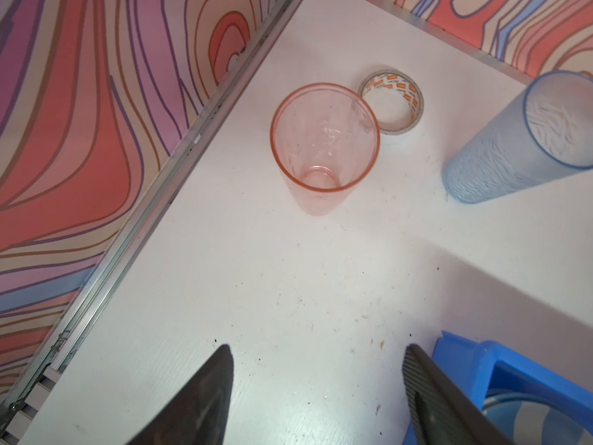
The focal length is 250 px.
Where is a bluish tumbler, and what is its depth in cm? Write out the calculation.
Position in the image: (519, 150)
Endpoints: (515, 97), (541, 184)
Apparent size = sqrt((541 - 515)^2 + (184 - 97)^2) = 91 px
Physical size: about 7.6 cm
Depth = focal length * physical size / apparent size = 250 * 7.6 / 91 = 20.9 cm
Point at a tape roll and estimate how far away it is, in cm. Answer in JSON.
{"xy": [391, 104], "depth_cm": 35.5}
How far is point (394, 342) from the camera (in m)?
0.295
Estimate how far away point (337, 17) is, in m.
0.378
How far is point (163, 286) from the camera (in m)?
0.294
